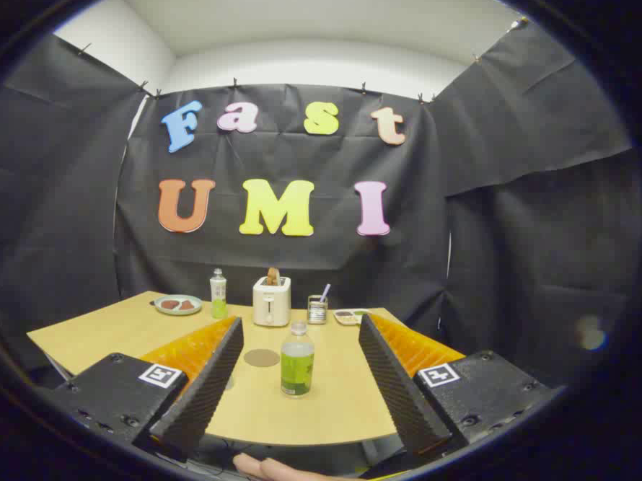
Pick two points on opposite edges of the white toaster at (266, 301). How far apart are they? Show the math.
Physical span ~ 12.9 cm
Edge pixels: (253, 301), (290, 301)
Apparent span = 290 - 253 = 37 px
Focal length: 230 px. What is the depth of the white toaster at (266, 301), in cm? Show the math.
Distance from the camera = focal length * physical span / apparent span = 230 * 12.9 / 37 = 80.2 cm
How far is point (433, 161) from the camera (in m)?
1.099
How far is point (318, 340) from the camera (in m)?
0.654
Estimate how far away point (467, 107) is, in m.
0.797
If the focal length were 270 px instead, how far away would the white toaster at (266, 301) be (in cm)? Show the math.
Distance from the camera = focal length * physical span / apparent span = 270 * 12.9 / 37 = 94.1 cm
